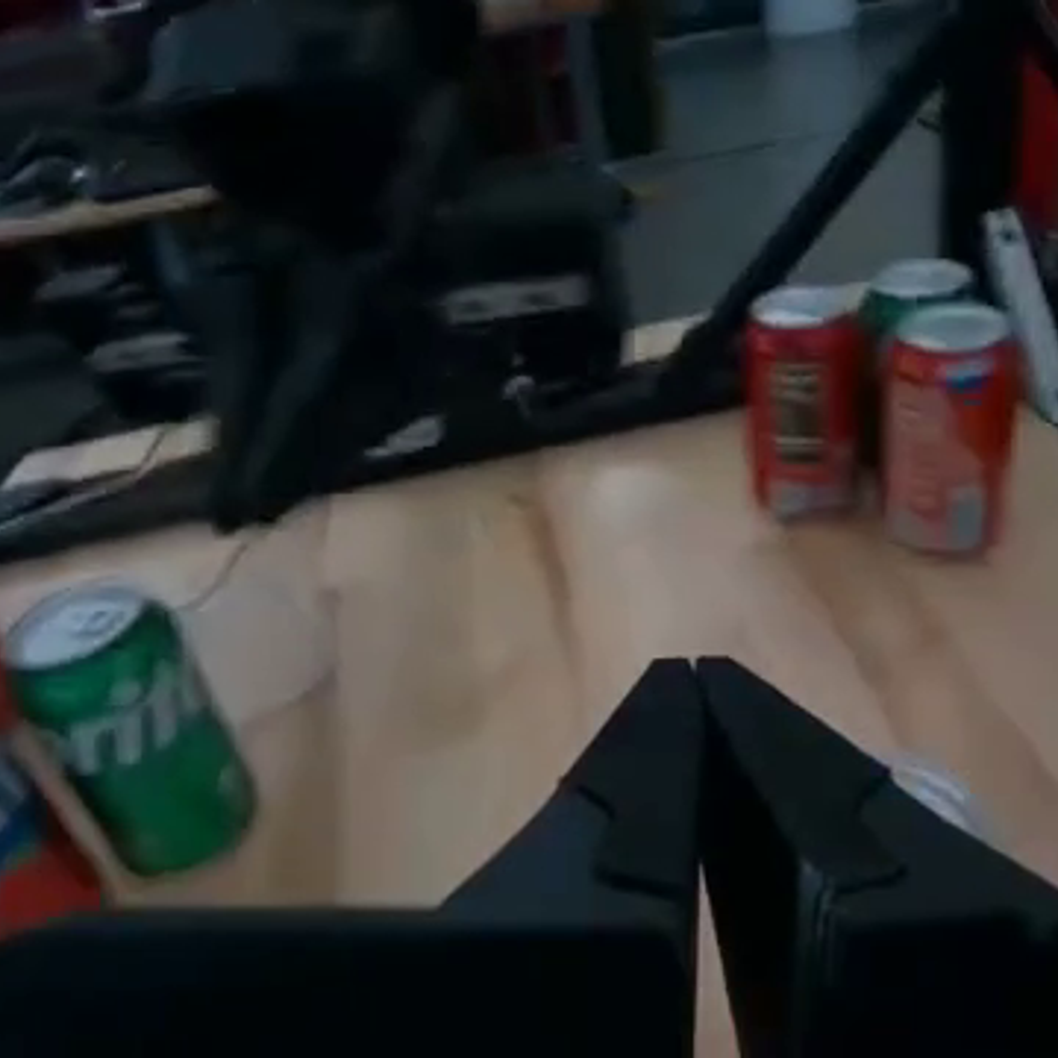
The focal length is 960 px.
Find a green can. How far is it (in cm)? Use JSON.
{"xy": [130, 721], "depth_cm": 36.2}
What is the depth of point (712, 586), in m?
0.525
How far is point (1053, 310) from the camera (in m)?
0.688
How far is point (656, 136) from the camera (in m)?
4.951
